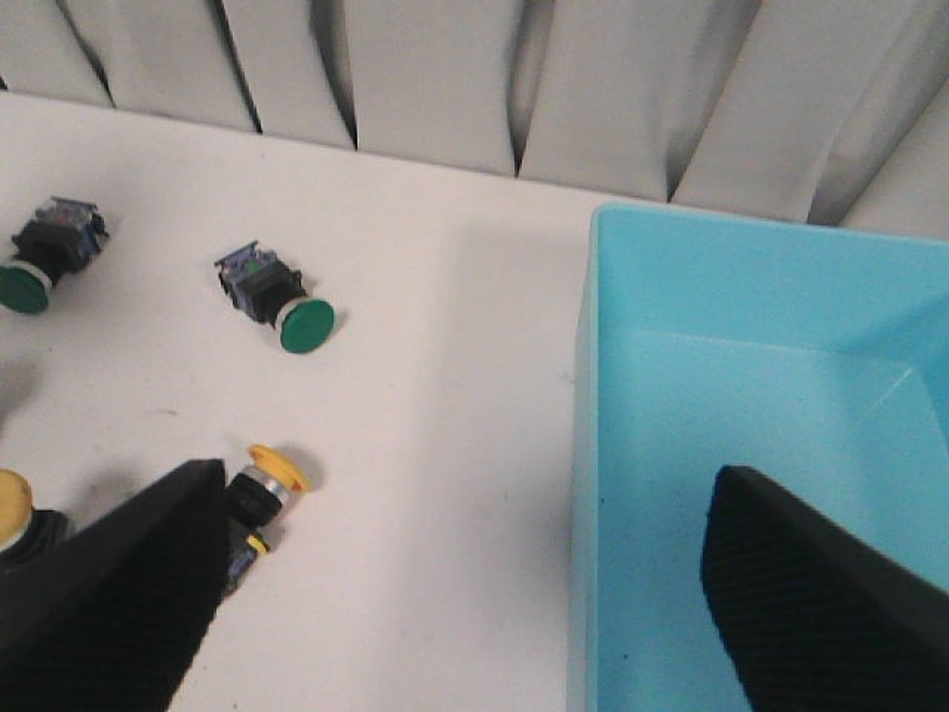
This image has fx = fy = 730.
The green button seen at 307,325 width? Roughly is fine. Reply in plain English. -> Maybe 4cm.
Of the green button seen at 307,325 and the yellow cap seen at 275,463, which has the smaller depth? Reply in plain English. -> The nearer one is the yellow cap.
